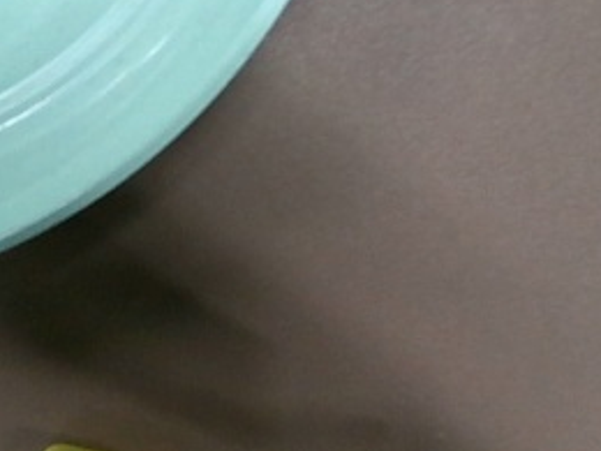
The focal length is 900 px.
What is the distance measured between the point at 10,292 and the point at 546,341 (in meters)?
0.10

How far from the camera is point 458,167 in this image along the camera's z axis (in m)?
0.17

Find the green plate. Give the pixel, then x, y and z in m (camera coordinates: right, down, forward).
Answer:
[172, 26], at (-0.020, -0.032, 0.139)

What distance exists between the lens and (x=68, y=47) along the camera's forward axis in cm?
14.4

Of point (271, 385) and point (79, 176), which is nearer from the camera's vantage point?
point (79, 176)

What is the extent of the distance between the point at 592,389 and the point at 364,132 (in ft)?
0.22

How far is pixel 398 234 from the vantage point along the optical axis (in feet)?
0.55

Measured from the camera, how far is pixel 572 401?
0.592ft

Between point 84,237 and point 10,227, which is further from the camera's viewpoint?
point 84,237

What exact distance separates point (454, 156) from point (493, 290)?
1.06 inches

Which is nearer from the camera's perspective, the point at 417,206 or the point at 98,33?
the point at 98,33

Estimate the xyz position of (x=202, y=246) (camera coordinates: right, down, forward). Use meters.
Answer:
(-0.018, 0.004, 0.165)

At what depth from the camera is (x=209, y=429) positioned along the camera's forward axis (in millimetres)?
173

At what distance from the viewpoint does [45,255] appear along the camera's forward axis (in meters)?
0.16

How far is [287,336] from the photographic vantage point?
170 millimetres

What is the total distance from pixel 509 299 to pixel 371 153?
0.128ft

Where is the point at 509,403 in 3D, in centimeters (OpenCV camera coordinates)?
(4.0, 3.4, 17.9)

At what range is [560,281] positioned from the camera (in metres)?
0.17
